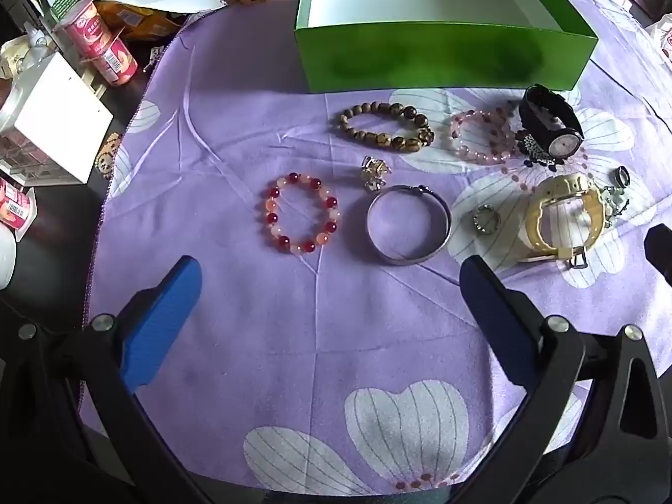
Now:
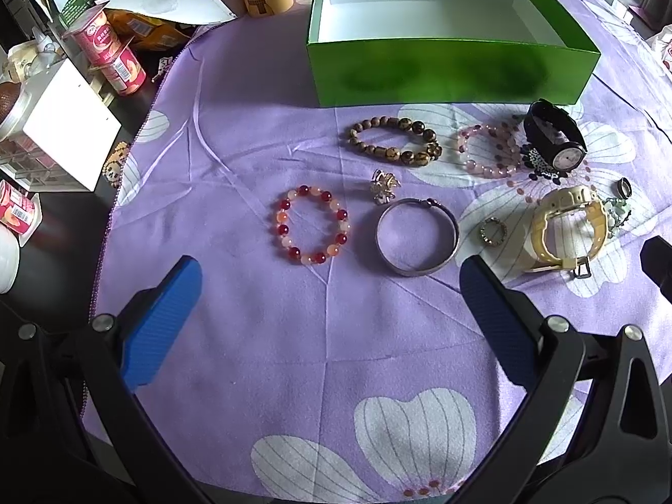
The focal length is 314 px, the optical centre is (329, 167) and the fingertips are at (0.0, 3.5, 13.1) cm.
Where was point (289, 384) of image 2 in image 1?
[280, 375]
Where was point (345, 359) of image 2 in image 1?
[336, 350]
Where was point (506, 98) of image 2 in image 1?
[500, 83]
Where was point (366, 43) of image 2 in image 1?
[356, 27]
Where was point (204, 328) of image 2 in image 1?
[196, 320]
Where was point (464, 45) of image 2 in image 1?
[457, 28]
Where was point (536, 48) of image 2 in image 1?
[531, 32]
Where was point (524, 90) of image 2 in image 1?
[519, 74]
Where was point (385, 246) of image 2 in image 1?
[375, 235]
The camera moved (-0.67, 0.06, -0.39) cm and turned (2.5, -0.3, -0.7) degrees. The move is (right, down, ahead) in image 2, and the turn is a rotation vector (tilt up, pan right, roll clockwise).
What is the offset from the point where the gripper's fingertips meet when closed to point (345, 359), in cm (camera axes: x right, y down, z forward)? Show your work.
Match in image 1: (336, 350)
Lens distortion: too large to triangulate
Depth by eye: about 17.4 cm
Right of the camera: about 1.0 cm
Down from the camera: about 12.3 cm
From the fingertips = (right, down, depth) - fingertips = (1.0, 12.3, 17.4) - (0.0, 3.5, 13.1) = (1.0, 8.8, 4.3) cm
Would the fingertips close on that exact spot? no
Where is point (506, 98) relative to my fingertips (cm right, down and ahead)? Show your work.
Match in image 1: (500, 83)
Lens distortion: too large to triangulate
Depth by eye: about 26.1 cm
Right of the camera: about 16.9 cm
Down from the camera: about -6.7 cm
From the fingertips = (right, down, depth) - fingertips = (16.9, -6.7, 26.1) - (0.0, 3.5, 13.1) = (16.9, -10.2, 13.0) cm
Would the fingertips close on that exact spot? no
